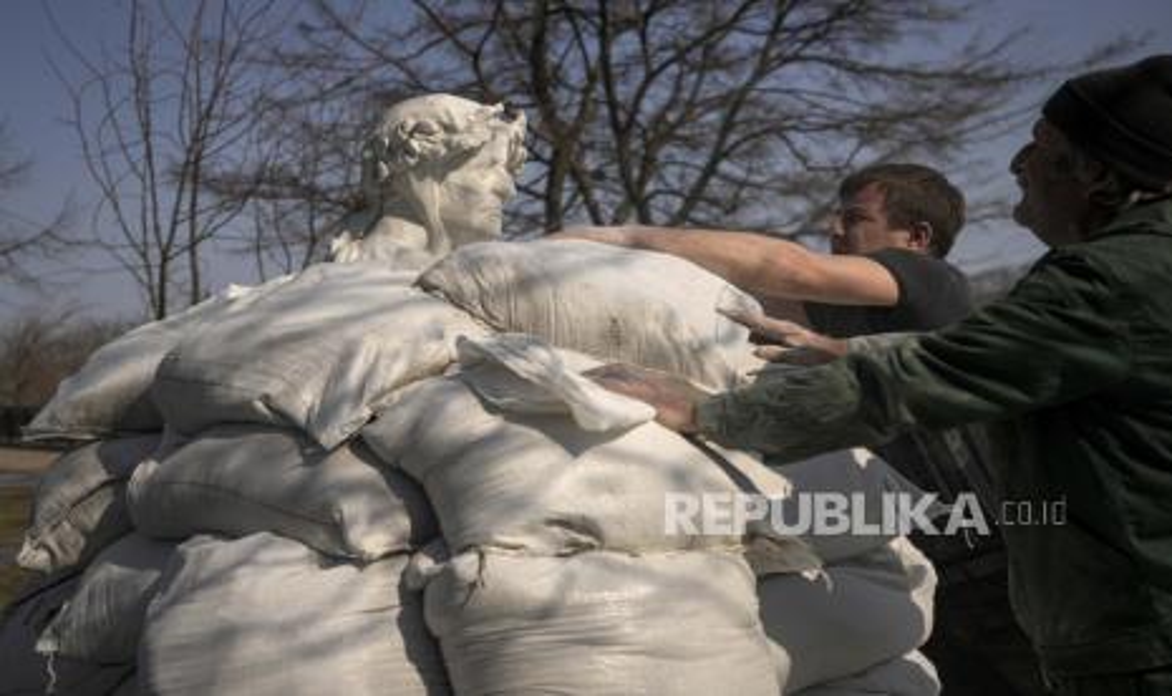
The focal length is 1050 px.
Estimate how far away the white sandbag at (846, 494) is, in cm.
209.4
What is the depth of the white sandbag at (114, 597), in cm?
200.4
